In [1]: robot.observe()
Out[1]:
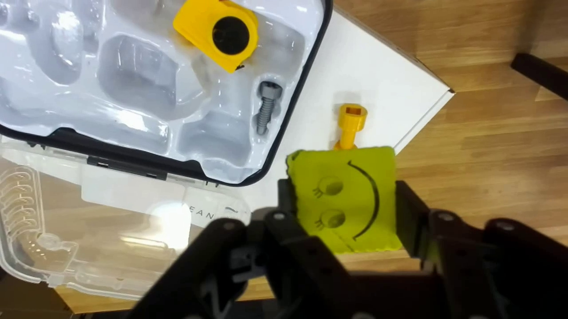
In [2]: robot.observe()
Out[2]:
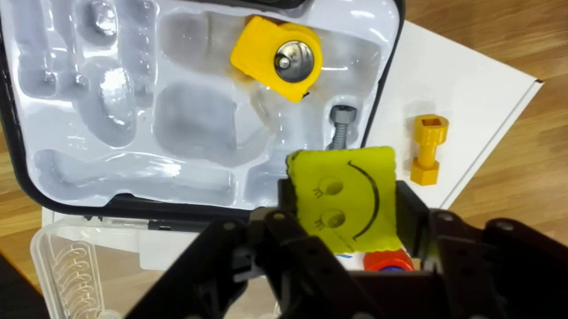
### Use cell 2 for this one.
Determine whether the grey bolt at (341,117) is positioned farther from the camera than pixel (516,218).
No.

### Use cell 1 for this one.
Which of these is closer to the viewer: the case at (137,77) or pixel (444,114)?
That's the case at (137,77).

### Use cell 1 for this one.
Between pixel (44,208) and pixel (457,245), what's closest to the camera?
Going with pixel (457,245).

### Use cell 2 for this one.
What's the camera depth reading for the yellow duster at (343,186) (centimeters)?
It's roughly 15.6 cm from the lens.

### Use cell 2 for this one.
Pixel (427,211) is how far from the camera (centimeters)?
That's 13.0 cm.

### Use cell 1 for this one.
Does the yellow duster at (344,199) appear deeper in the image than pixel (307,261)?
Yes.

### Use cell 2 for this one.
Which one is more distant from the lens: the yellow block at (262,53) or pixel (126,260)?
That's pixel (126,260).

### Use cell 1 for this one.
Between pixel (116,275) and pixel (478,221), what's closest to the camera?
Pixel (116,275) is nearer.

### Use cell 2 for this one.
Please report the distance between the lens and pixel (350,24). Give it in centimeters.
I'd estimate 21.6 cm.

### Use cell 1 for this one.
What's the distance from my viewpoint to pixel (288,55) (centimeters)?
I'd estimate 29.1 cm.

